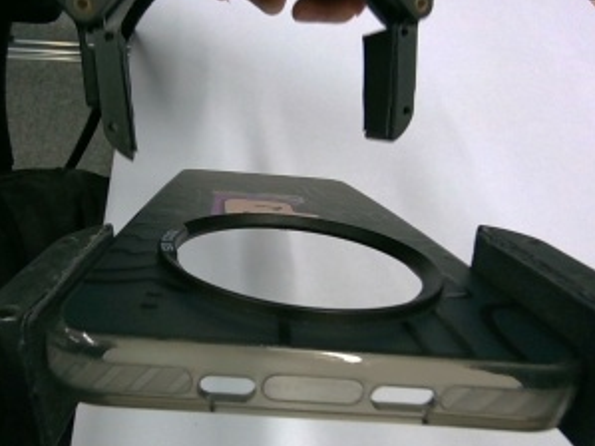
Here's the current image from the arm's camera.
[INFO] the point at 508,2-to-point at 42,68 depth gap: 0.666m.
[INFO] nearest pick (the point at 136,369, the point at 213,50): The point at 136,369.
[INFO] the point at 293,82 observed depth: 0.348m.
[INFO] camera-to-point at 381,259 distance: 0.267m.
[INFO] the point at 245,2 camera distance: 0.401m.
